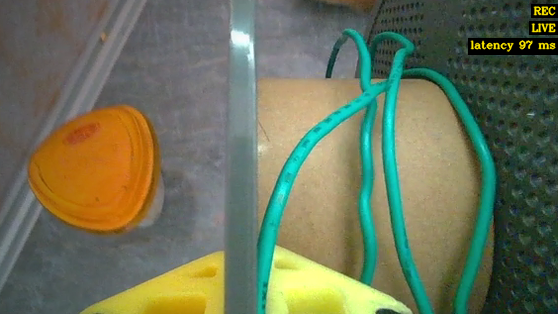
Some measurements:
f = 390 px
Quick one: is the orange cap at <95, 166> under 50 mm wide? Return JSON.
{"result": false}
